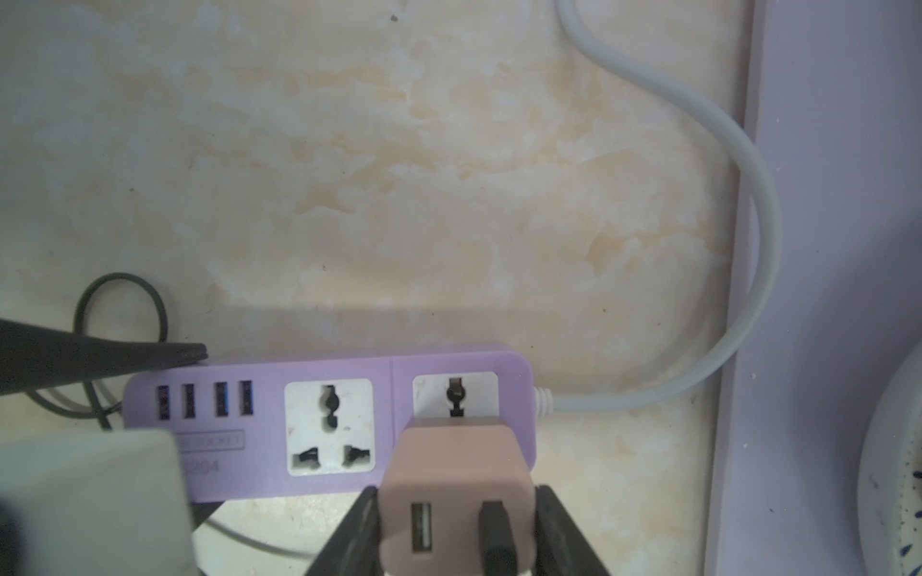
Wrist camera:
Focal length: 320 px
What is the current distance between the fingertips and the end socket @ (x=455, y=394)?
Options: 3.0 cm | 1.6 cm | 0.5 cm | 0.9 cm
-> 3.0 cm
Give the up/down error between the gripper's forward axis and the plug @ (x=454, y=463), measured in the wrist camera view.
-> Up: 1.4 cm
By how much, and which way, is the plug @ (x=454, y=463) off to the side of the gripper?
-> Left: 0.1 cm
